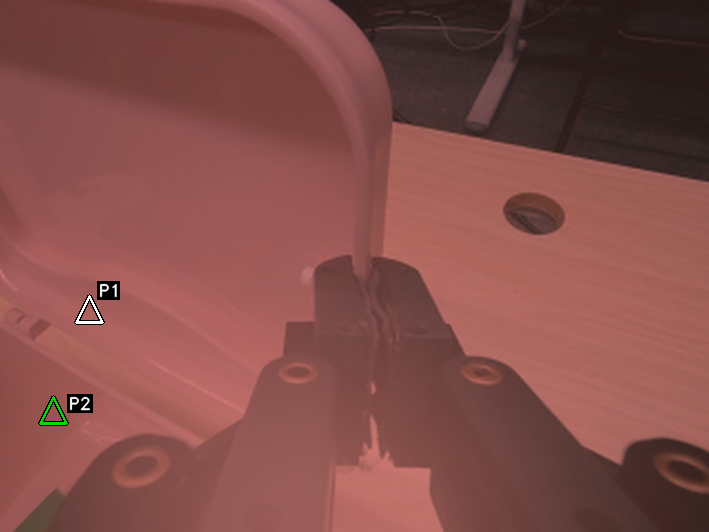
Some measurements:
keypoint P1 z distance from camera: 225 mm.
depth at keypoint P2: 289 mm.
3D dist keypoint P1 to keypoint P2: 113 mm.
